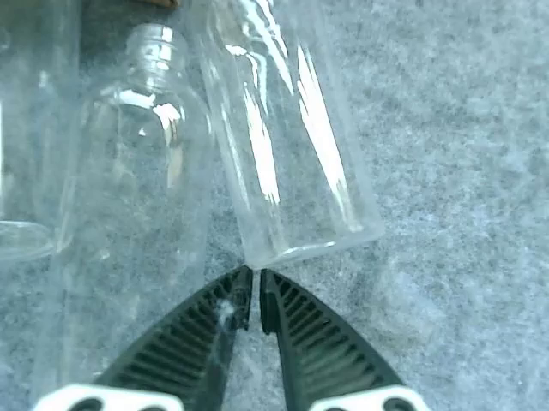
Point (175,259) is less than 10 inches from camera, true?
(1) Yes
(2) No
(1) Yes

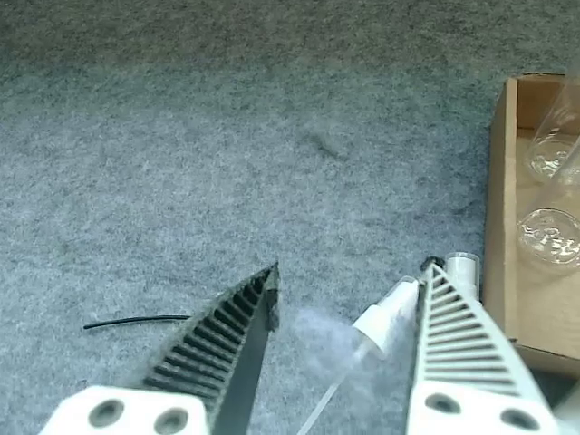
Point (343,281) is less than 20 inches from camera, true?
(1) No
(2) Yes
(2) Yes

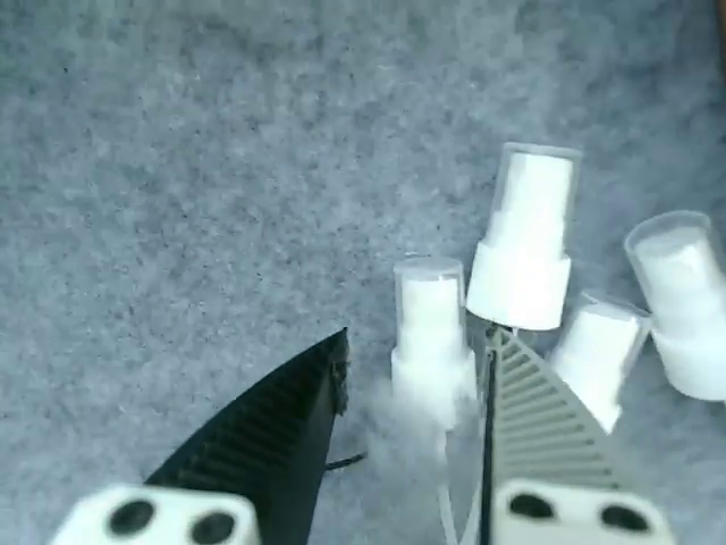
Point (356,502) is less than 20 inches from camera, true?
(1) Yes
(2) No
(1) Yes

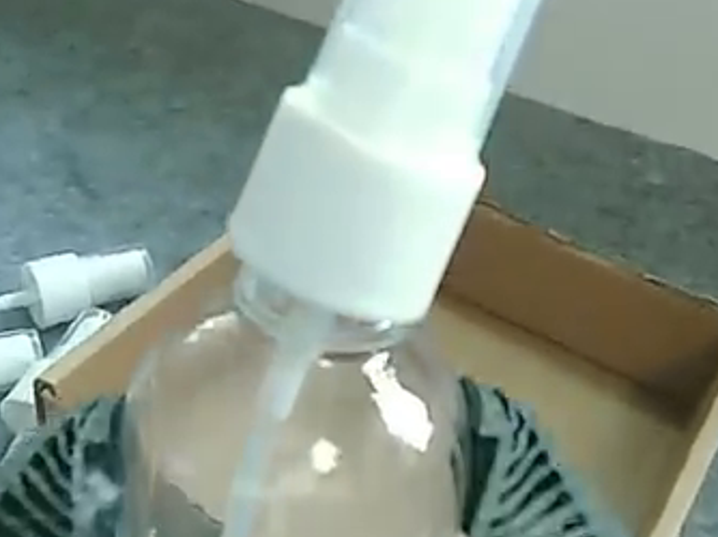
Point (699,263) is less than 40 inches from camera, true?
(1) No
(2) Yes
(2) Yes

